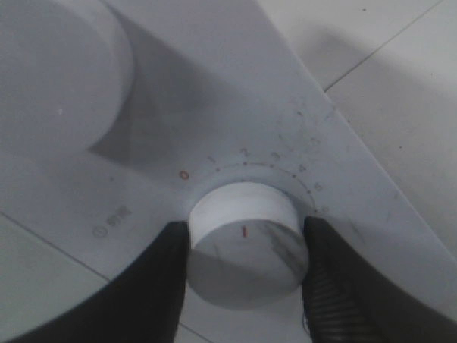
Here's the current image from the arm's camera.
**Question:** What left-right shift would put the TCP in line with the round button located at (66, 57)?
**Answer:** 1.5 in to the left.

**Question:** wrist cam: the round button located at (66, 57) above or below the jaws' center line, how far
**Answer:** 2.4 in up.

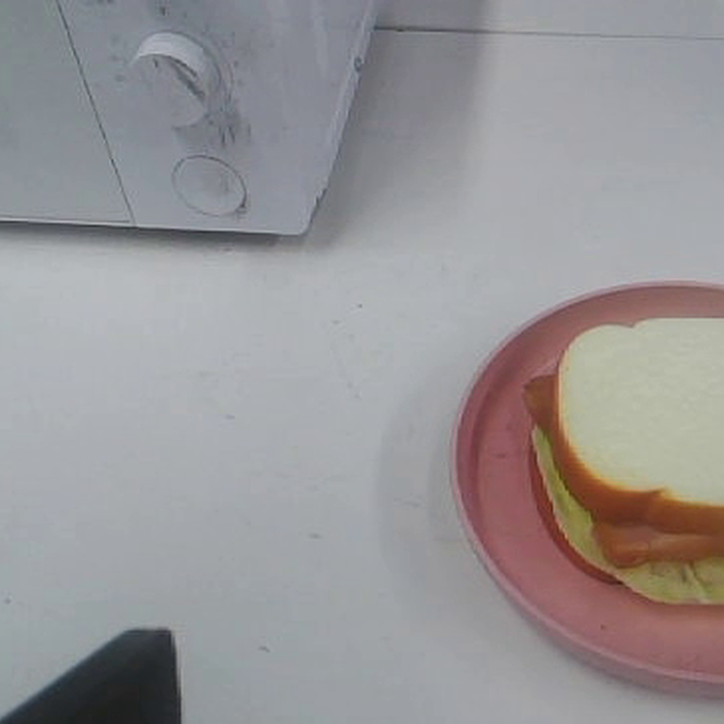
**Question:** What left-right shift would put the TCP in line with the pink plate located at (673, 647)?
**Answer:** 3.0 in to the right.

**Question:** wrist cam: the round button located at (203, 180) above or below the jaws' center line, how far
**Answer:** 0.6 in up.

